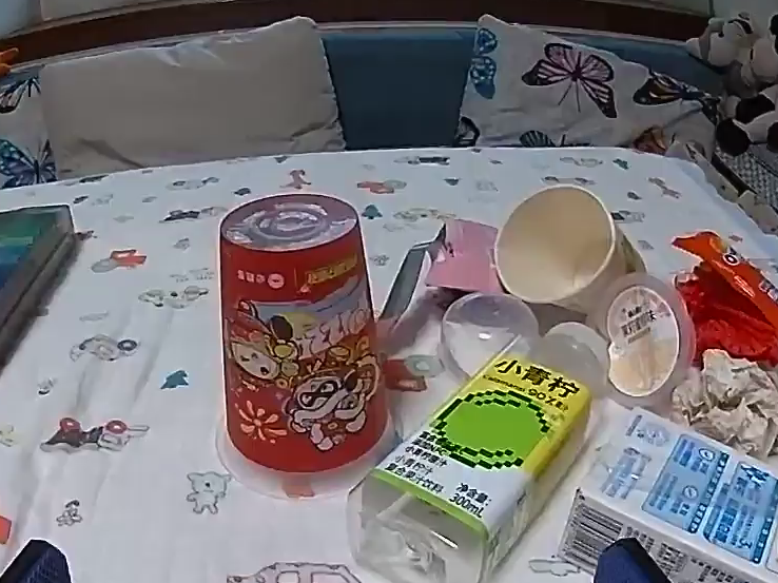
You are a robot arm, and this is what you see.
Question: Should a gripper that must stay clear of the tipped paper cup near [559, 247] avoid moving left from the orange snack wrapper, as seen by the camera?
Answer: yes

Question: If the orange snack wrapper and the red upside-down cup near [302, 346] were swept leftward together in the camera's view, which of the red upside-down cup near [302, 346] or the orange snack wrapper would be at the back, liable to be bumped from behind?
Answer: the orange snack wrapper

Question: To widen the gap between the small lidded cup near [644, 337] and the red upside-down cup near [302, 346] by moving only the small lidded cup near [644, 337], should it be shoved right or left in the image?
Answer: right

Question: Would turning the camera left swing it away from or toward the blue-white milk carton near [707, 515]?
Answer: away from

